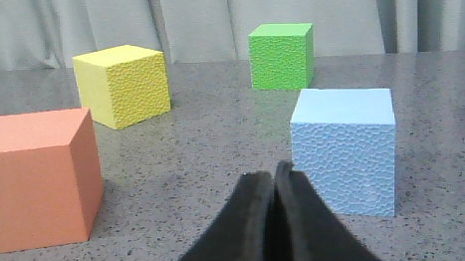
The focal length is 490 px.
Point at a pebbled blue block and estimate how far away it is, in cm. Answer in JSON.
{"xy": [343, 149], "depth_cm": 28.3}
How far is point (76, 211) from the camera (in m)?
0.279
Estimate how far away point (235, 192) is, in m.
0.105
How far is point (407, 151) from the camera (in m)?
0.370
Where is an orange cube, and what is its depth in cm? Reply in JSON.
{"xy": [28, 177], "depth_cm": 26.8}
